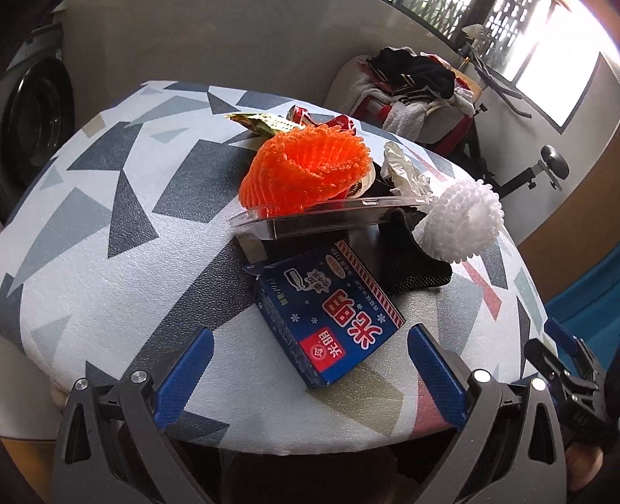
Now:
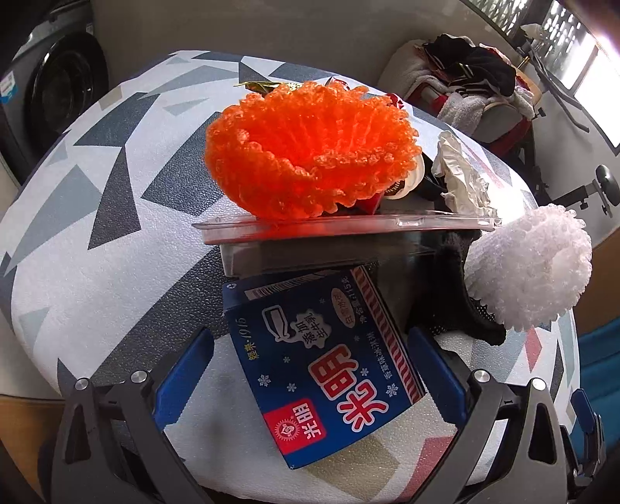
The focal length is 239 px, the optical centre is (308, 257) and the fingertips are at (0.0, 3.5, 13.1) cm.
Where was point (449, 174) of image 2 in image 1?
[395, 175]
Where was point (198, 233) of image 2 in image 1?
[212, 235]
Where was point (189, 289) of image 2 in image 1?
[212, 277]
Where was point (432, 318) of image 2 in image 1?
[396, 268]
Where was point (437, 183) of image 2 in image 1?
[386, 182]
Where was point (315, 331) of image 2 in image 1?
[321, 282]
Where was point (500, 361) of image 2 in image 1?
[464, 312]
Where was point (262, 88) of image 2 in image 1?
[245, 119]
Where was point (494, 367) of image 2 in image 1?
[460, 316]
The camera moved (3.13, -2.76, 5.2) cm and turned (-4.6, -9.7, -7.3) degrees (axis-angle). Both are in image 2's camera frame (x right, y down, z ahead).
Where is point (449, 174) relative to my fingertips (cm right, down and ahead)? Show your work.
Same point in image 1: (395, 175)
Lens distortion: too large to triangulate
Depth ≈ 18.8 cm
Right of the camera ≈ 13.4 cm
Down from the camera ≈ -7.9 cm
Offset = (right, down, depth) - fingertips = (13.4, -7.9, 18.8) - (0.0, 3.5, 13.1) = (13.4, -11.4, 5.7) cm
Is that point where the fingertips would close? no
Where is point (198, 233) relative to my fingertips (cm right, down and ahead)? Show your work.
Same point in image 1: (212, 235)
Lens distortion: small
Without the rotation = (212, 235) rotated by (4.6, 9.7, 7.3) degrees = (260, 208)
Disparity in x = 260 - 198 = 62 px
Pixels from centre = 260 - 308 = -48 px
Depth = (focal length × move right - pixels from centre × move ahead) / disparity = (239 × 3.13 - (-48) × 5.2) / 62 = (748.07 - (-249.6)) / 62 = 997.67 / 62 = 16.1 cm
Right of the camera ≈ -8.0 cm
Down from the camera ≈ -1.7 cm
Offset = (right, down, depth) - fingertips = (-8.0, -1.7, 16.1) - (0.0, 3.5, 13.1) = (-8.0, -5.2, 3.0) cm
Is that point where the fingertips would close? no
